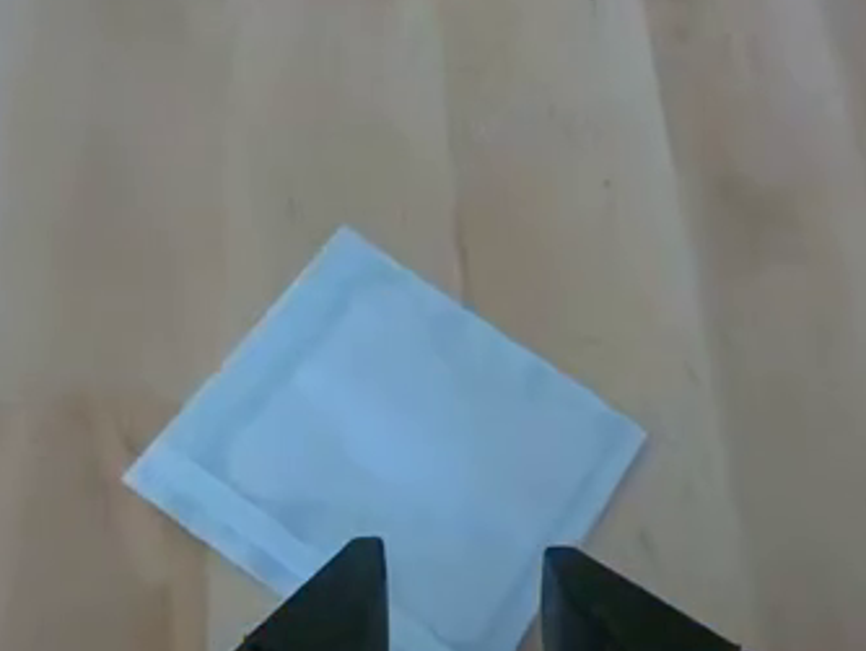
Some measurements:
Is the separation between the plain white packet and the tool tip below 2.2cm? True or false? false
